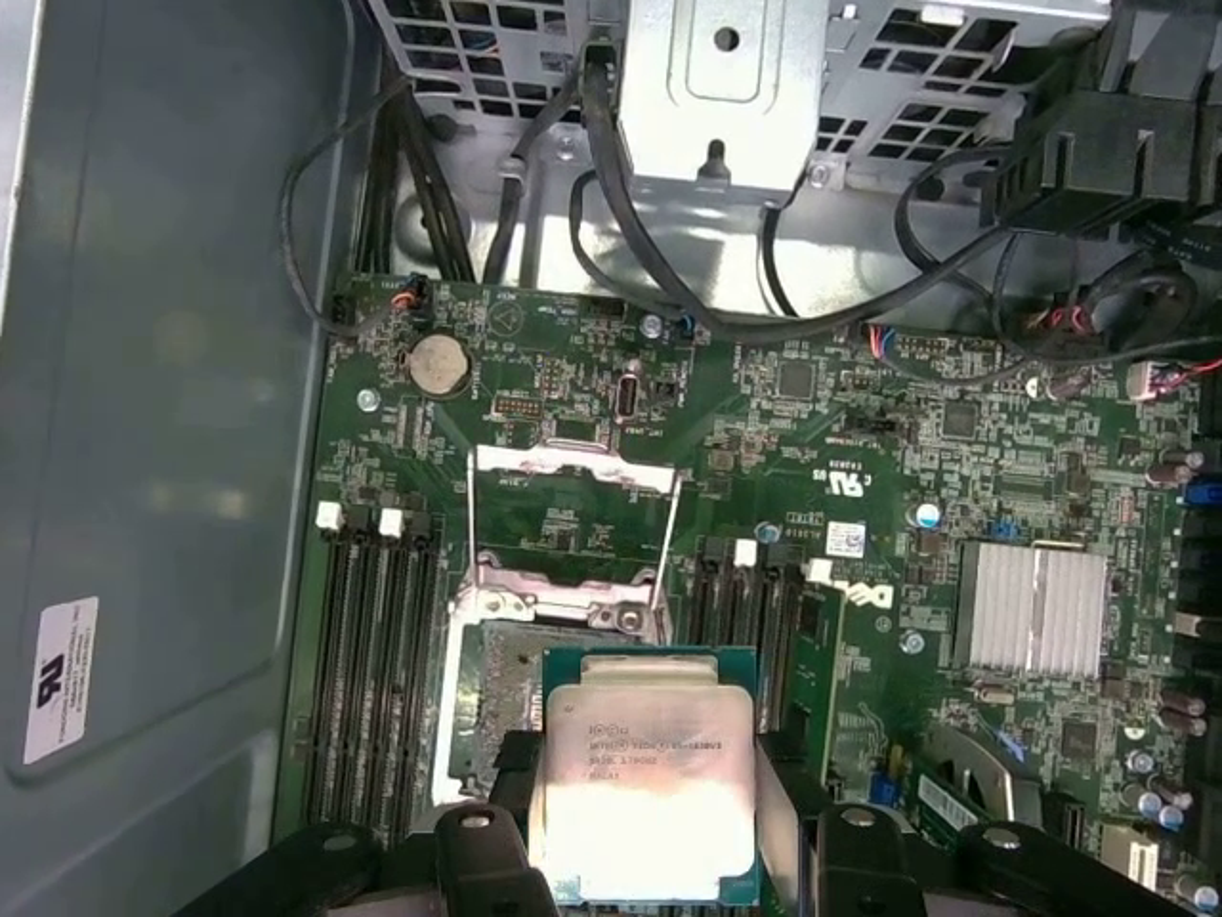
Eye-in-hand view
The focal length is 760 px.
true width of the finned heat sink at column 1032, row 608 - 47 mm
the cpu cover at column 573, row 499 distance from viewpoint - 260 mm
